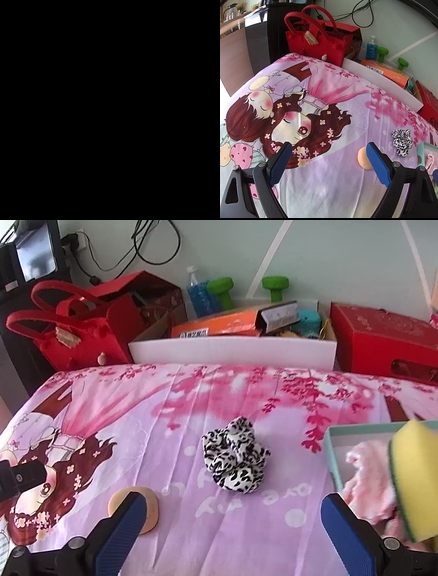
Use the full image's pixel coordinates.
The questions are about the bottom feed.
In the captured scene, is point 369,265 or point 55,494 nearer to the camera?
point 55,494

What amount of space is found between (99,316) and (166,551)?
454 millimetres

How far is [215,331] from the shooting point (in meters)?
0.43

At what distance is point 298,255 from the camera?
0.53 m

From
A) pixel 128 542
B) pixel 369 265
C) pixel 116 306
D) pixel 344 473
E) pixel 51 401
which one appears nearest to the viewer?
pixel 128 542

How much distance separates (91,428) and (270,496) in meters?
0.27

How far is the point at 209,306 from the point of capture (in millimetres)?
632

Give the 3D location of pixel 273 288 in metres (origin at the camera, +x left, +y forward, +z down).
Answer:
(-0.139, 0.556, -0.291)

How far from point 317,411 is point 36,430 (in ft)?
1.46

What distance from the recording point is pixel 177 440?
10.55 inches

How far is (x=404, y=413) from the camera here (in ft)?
0.82

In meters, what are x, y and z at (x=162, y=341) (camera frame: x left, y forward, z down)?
(0.109, 0.442, -0.112)

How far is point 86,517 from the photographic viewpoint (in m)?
0.19

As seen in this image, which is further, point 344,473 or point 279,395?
point 279,395

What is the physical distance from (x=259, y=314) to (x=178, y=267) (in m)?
0.41

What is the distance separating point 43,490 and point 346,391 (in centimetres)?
43.5

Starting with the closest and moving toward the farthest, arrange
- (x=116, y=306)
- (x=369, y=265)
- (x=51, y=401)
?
1. (x=51, y=401)
2. (x=116, y=306)
3. (x=369, y=265)

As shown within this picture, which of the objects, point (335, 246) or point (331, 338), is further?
point (335, 246)

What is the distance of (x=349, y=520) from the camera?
7.4 centimetres

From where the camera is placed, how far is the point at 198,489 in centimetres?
21.2

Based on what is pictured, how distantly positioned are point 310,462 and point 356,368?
0.27 metres

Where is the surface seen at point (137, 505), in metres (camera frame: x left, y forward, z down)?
(0.039, 0.095, 0.049)

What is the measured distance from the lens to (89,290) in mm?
509
